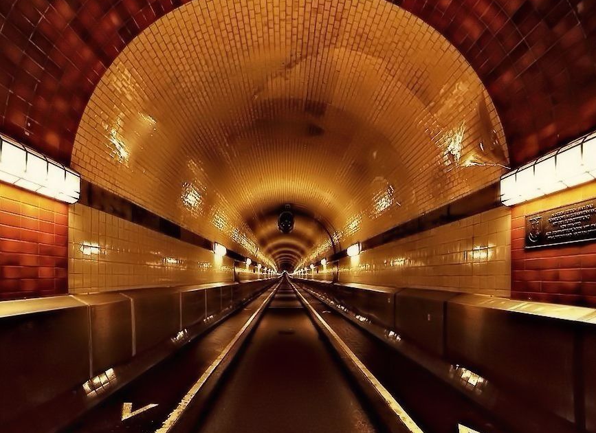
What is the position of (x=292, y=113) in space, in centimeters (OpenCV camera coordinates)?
(-14, -254, 1004)

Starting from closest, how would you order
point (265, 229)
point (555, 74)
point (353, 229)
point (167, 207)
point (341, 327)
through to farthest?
point (555, 74) < point (167, 207) < point (341, 327) < point (353, 229) < point (265, 229)

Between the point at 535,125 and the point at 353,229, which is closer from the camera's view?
the point at 535,125

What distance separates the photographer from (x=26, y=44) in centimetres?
419

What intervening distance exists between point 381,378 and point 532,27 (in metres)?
4.71

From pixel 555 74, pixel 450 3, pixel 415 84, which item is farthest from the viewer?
pixel 415 84

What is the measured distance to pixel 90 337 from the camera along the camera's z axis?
4635 mm

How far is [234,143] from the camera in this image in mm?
11137

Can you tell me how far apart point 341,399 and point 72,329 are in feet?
10.5

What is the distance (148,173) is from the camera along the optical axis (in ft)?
25.9

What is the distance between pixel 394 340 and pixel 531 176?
15.3 feet

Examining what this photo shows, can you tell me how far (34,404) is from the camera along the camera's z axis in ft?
11.8

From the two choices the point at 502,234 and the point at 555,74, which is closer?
the point at 555,74

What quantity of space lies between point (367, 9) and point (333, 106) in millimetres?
3336

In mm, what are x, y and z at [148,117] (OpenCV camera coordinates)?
(-2597, -1708, 7053)

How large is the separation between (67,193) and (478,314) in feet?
17.3

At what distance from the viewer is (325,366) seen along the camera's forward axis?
6864 mm

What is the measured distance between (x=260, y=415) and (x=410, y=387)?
2.08 meters

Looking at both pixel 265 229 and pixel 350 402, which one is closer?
pixel 350 402

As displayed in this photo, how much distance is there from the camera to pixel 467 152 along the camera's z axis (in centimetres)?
622

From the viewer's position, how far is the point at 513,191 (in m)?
5.02

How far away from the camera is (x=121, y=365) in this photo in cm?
541

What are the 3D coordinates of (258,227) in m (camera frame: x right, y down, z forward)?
(-2.46, 0.66, 25.55)
